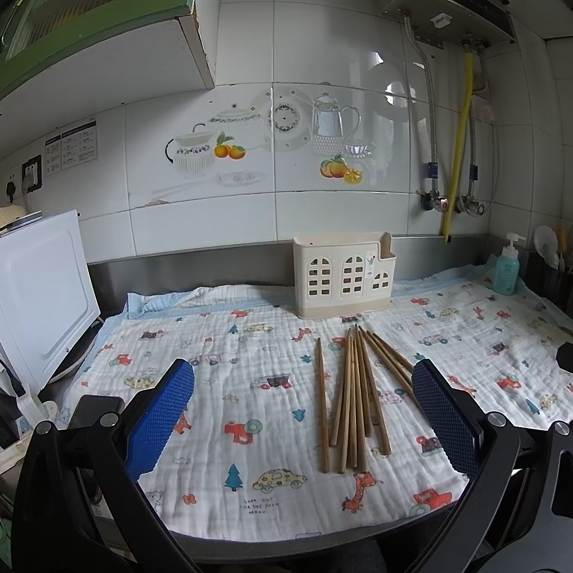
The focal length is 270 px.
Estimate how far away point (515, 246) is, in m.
0.585
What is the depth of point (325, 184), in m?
0.570
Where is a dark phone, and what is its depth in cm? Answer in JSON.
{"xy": [92, 407], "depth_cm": 25.7}
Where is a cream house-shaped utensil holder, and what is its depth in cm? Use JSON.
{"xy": [342, 273], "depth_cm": 47.7}
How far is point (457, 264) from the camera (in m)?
0.695
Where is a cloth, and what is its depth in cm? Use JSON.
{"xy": [237, 472], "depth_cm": 21.7}
